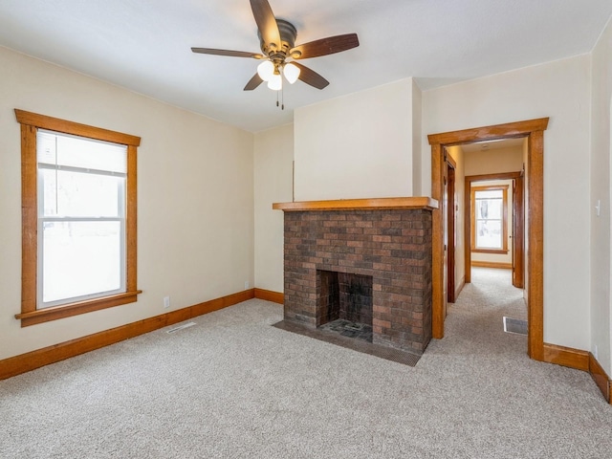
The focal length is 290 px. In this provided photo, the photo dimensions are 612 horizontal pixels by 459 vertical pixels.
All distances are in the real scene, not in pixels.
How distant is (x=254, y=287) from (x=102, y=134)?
9.48 feet

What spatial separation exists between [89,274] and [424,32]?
365 centimetres

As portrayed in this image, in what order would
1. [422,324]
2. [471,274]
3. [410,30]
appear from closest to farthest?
[410,30] < [422,324] < [471,274]

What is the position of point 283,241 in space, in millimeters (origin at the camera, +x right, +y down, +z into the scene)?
(-311, 166, 4086)

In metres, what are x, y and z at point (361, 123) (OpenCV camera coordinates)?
(0.61, -1.15, 3.20)

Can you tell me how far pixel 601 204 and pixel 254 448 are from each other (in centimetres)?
291

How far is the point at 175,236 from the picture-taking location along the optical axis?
3.65m

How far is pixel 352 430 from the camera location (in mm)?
1769

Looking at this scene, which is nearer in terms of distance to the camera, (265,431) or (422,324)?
(265,431)

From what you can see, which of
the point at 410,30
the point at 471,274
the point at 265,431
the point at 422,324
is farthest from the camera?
the point at 471,274

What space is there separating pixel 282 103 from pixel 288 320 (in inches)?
102

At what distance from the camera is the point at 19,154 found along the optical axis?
8.04 feet

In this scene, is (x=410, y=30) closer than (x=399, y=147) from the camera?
Yes

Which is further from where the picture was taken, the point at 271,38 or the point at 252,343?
the point at 252,343

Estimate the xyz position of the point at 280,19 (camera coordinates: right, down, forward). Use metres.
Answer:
(-0.18, -1.46, 2.05)

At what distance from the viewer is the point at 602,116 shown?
86.4 inches

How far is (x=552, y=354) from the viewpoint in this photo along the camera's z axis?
258 centimetres

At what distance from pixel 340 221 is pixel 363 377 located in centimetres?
152

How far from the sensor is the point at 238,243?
14.8 feet

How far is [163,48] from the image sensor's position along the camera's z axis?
2.38 metres

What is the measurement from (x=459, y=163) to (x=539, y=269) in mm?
3246

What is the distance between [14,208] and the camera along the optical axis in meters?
2.43

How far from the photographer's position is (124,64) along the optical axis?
2637 mm
